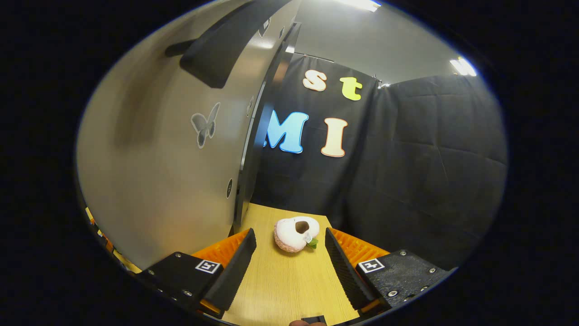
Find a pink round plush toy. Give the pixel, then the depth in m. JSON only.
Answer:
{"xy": [295, 232], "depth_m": 0.465}

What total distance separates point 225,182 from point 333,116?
95.4 centimetres

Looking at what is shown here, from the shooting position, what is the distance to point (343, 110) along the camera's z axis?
987 millimetres

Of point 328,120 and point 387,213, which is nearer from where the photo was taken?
point 387,213

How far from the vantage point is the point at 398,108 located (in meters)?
0.765

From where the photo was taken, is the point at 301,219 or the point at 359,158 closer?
the point at 301,219

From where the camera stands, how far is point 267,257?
1.325 ft

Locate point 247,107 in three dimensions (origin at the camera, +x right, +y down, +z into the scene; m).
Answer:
(-0.083, -0.127, 0.248)

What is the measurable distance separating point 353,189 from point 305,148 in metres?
0.484

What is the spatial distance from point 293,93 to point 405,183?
3.254 ft

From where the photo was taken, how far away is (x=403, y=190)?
0.633 m

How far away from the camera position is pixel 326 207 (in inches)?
38.83

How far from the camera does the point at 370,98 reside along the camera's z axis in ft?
3.351

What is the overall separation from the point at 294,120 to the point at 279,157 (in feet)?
0.960

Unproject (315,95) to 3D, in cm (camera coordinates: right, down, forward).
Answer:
(19.0, -60.3, 95.8)

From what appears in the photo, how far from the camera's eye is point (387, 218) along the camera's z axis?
66.4cm

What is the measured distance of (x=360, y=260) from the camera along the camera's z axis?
0.075 m

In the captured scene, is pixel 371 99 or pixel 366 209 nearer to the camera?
pixel 366 209

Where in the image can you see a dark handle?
(217, 50)
